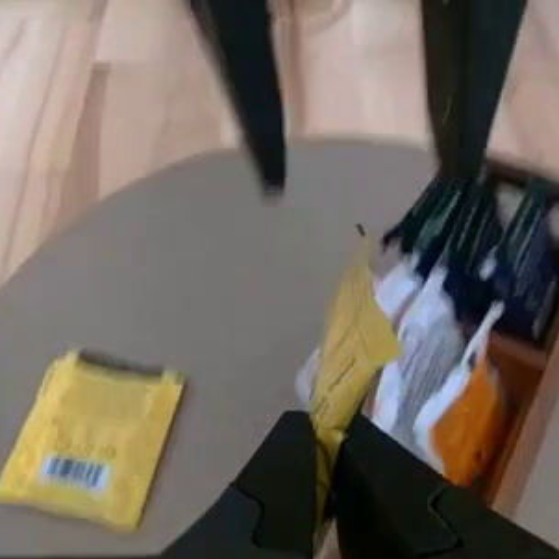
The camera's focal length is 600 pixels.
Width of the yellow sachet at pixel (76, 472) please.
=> 63 mm.
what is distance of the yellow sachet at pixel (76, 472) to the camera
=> 261 mm.
